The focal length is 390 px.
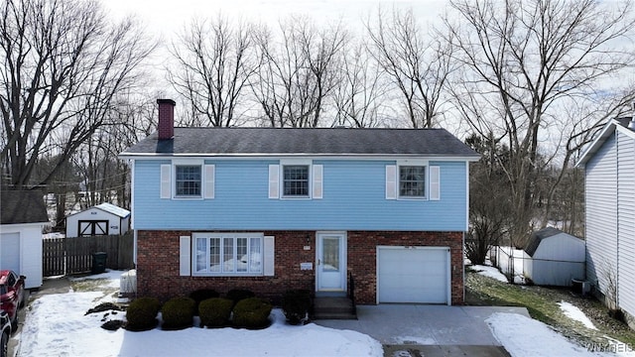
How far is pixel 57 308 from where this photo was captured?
1231 centimetres

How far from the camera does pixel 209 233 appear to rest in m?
13.1

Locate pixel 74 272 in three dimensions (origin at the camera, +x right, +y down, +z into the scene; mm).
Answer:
(-11049, 4270, 17547)

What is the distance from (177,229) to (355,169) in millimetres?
6308

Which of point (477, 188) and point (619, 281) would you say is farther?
point (477, 188)

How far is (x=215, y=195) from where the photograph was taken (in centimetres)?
1290

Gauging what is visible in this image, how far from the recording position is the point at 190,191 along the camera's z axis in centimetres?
1303

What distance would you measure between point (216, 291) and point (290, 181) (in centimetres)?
445

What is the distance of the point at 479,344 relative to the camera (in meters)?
10.3

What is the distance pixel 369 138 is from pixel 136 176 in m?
8.36

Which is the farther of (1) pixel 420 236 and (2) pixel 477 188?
(2) pixel 477 188

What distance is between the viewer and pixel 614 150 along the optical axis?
14.2 m

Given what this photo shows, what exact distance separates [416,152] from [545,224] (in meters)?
19.8

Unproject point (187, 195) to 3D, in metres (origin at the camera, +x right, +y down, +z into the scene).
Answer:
(-4.38, 0.58, 12.94)

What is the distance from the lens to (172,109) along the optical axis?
1455 centimetres

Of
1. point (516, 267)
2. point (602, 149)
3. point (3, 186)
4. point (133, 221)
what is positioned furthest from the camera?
point (3, 186)

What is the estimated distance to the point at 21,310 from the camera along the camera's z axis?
40.9 ft

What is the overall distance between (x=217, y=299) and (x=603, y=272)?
14.2 m

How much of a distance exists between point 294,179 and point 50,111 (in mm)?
18810

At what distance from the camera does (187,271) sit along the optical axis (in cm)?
1304

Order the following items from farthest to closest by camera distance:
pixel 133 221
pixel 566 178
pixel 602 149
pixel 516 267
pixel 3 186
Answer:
pixel 566 178 → pixel 3 186 → pixel 516 267 → pixel 602 149 → pixel 133 221

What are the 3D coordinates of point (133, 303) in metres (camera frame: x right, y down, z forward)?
(-5.30, 3.62, 11.10)
